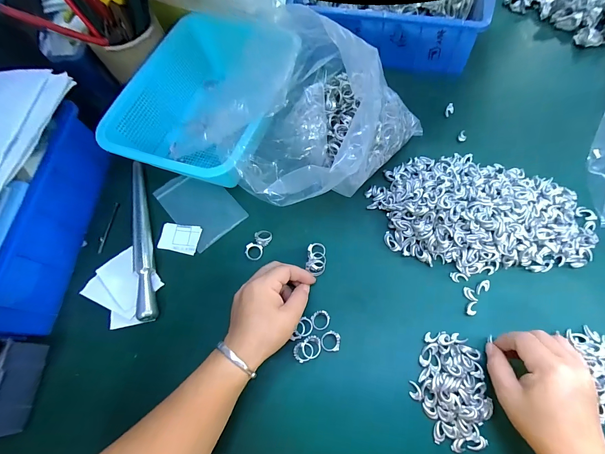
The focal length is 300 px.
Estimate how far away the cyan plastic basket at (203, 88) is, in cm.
42.3
